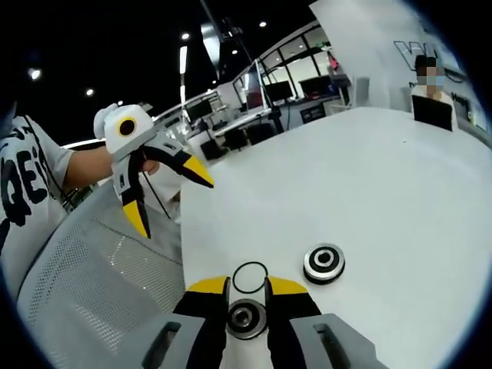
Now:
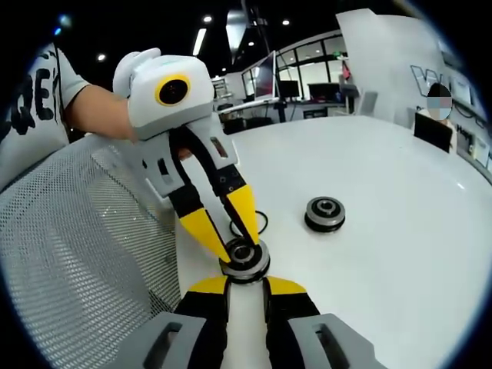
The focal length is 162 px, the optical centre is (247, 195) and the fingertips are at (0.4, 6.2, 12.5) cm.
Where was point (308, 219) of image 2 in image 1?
[307, 275]
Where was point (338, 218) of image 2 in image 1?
[337, 268]
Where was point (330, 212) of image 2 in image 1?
[329, 265]
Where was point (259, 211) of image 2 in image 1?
[260, 261]
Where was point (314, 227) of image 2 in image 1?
[314, 281]
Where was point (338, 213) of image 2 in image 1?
[337, 263]
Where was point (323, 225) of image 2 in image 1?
[322, 280]
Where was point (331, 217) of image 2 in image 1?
[330, 270]
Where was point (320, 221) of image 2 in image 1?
[319, 277]
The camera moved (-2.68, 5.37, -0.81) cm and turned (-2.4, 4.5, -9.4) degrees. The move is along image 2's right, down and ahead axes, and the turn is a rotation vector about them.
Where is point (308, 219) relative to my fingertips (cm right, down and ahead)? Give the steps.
In image 1: (307, 275)
Lens distortion: too large to triangulate
Estimated depth ≈ 15.2 cm
Right of the camera ≈ 6.0 cm
Down from the camera ≈ 2.4 cm
Offset = (right, down, depth) - fingertips = (6.0, 2.4, 15.2) - (0.4, 6.2, 12.5) = (5.6, -3.8, 2.7) cm
Is that point where the fingertips would close? no
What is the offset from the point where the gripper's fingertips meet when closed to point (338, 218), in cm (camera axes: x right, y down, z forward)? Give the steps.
In image 1: (337, 268)
Lens distortion: too large to triangulate
Estimated depth ≈ 13.7 cm
Right of the camera ≈ 8.7 cm
Down from the camera ≈ 2.2 cm
Offset = (right, down, depth) - fingertips = (8.7, 2.2, 13.7) - (0.4, 6.2, 12.5) = (8.3, -4.0, 1.2) cm
Is that point where the fingertips would close? no
